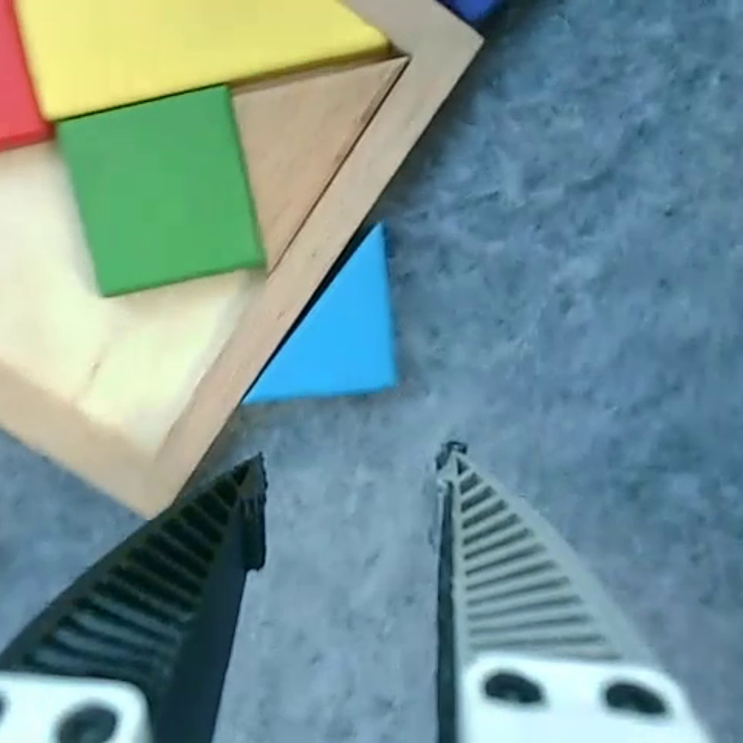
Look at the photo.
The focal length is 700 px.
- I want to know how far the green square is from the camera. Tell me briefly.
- It's about 14.5 centimeters away.
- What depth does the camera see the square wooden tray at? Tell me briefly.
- It's 13.7 centimeters away.
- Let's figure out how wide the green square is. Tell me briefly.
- 3.7 centimeters, roughly.
